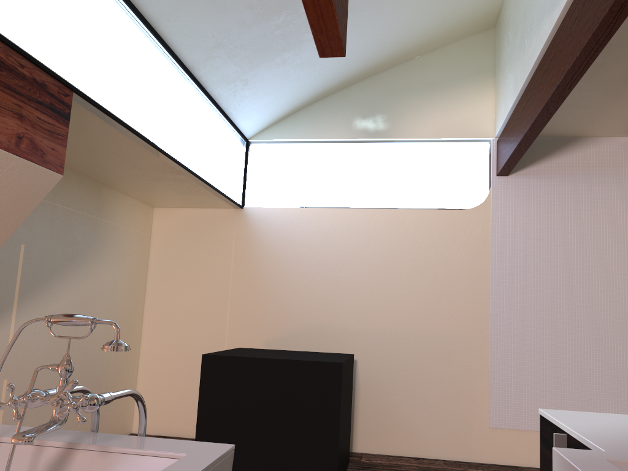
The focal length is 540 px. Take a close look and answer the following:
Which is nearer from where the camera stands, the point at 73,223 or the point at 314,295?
the point at 73,223

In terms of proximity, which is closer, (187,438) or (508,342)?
(508,342)

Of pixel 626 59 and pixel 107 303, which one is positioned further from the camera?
pixel 107 303

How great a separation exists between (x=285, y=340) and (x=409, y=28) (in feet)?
8.57

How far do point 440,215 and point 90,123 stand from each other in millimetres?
2717

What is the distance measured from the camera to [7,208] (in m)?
2.06

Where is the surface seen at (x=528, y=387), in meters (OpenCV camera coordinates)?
(1.61, 0.98, 4.08)

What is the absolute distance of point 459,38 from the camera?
456 centimetres

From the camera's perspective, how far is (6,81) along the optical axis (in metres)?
1.88

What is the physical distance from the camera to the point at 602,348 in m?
4.03

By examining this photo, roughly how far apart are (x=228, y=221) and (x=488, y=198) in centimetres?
214

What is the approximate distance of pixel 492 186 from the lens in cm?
431

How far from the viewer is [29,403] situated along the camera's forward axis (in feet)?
4.52

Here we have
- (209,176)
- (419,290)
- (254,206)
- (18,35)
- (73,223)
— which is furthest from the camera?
(254,206)

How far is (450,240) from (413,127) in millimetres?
994

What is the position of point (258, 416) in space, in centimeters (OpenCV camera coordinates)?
(-33, 95, 326)

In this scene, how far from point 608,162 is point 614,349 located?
1.42 meters

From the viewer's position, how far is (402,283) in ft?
14.2

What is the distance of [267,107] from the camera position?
435 cm

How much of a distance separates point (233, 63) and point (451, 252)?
2.15 meters

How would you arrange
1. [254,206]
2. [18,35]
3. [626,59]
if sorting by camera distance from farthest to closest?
[254,206]
[626,59]
[18,35]

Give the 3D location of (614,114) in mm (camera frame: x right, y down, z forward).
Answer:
(2093, -996, 3788)

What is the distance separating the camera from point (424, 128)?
449 cm
